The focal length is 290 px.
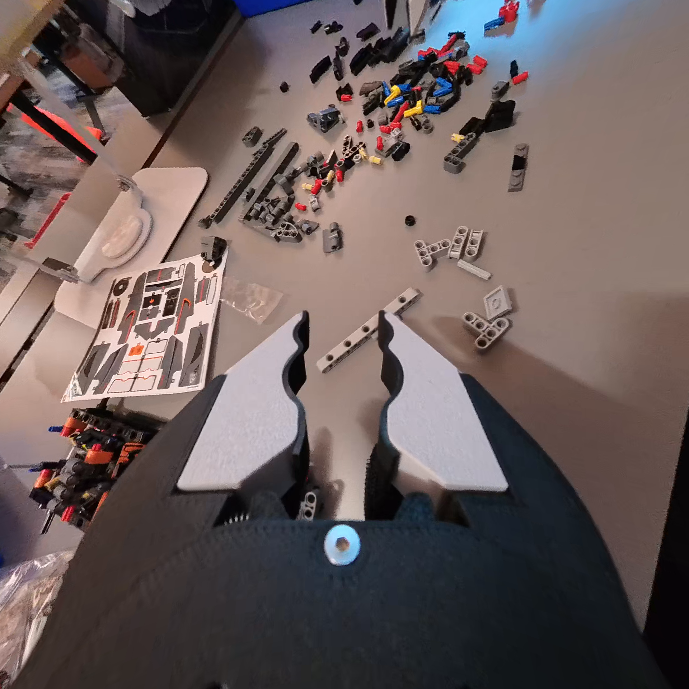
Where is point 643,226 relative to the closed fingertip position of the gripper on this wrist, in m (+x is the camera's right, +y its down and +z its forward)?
(0.173, -0.053, 0.016)

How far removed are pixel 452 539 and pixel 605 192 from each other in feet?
0.770

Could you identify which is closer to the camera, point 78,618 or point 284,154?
point 78,618

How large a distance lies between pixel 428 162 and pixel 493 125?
0.050 m

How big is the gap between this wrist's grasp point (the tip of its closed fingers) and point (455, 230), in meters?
0.120

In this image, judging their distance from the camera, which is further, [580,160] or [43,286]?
[43,286]

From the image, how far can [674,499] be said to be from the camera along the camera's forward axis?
128mm

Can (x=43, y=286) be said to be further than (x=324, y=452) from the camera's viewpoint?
Yes

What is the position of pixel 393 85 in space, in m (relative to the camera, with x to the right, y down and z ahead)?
(0.047, -0.244, 0.273)

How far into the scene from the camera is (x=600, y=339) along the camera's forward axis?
15.7 centimetres

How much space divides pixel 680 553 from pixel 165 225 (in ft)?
1.552

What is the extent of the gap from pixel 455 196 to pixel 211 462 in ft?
0.777

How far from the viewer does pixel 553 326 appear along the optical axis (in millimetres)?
168

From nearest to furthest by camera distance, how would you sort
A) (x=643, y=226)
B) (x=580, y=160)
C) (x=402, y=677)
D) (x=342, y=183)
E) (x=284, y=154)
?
(x=402, y=677) < (x=643, y=226) < (x=580, y=160) < (x=342, y=183) < (x=284, y=154)

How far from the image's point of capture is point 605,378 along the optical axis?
15.1 centimetres

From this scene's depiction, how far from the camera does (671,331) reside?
148 millimetres

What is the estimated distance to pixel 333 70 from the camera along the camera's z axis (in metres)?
0.313

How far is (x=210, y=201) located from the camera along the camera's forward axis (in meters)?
0.331

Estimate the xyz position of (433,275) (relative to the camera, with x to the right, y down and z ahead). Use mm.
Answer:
(63, -48, 204)

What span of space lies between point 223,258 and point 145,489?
267 millimetres

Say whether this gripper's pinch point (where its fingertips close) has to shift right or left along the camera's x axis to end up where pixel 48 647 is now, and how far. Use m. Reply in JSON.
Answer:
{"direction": "left", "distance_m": 0.043}

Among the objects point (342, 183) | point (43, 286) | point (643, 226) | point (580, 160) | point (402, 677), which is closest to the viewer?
point (402, 677)

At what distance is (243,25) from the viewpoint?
0.461 metres

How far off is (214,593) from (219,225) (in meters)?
0.334

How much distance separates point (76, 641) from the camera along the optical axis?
0.042 meters

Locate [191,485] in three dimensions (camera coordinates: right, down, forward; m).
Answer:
(-0.033, 0.030, 0.062)

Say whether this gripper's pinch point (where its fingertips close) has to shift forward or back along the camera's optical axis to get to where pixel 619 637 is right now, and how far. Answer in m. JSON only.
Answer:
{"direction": "back", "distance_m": 0.109}
